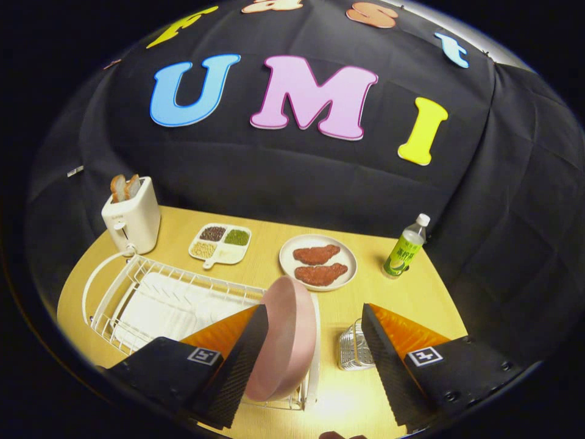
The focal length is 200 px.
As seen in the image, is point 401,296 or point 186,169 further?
point 186,169

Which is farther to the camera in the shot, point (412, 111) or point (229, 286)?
point (412, 111)

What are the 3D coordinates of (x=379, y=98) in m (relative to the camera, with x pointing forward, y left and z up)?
(0.469, -0.252, 0.442)

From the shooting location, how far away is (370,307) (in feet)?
0.408

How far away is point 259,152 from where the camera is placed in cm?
58.3

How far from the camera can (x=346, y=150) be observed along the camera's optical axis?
58.1 cm

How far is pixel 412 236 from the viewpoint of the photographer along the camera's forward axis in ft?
1.314

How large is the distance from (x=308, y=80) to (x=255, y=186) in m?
0.423

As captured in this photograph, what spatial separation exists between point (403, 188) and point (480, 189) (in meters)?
0.390

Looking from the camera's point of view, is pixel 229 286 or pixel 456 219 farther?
pixel 456 219

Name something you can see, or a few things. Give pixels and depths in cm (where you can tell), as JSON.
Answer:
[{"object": "small silver wire basket", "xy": [352, 350]}, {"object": "white toaster", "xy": [131, 216]}, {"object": "wooden table", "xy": [412, 299], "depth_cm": 40.9}, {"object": "pink plate", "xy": [286, 341]}, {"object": "green bottle", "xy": [406, 247], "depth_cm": 40.9}, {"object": "white wire dish rack", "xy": [132, 292]}]

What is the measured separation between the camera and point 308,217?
72.7 cm

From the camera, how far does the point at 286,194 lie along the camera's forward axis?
2.198 feet

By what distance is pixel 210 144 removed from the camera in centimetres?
55.8

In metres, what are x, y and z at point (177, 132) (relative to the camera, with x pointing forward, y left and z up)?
(0.518, 0.392, 0.330)

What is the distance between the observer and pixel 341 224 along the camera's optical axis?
0.750 metres

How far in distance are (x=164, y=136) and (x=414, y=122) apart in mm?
850

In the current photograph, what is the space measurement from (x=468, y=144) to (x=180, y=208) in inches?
46.93
